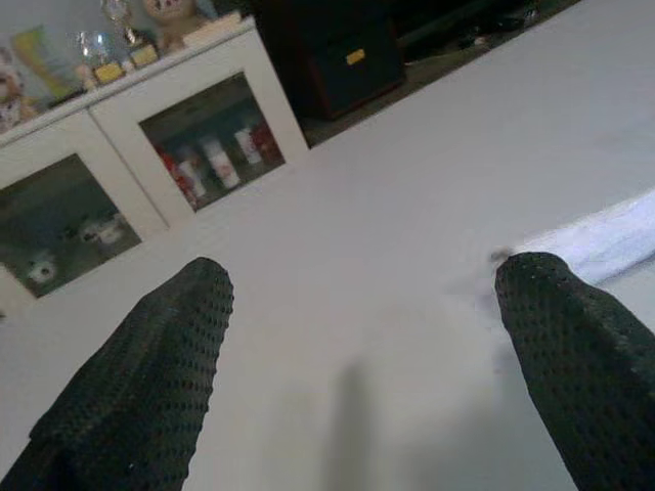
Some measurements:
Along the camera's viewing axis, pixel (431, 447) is 6 inches out.
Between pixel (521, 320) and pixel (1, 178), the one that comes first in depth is pixel (521, 320).
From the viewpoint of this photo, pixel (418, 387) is 7 inches away.
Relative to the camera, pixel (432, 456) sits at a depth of 6 inches.
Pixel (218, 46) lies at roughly 32 inches from the camera.
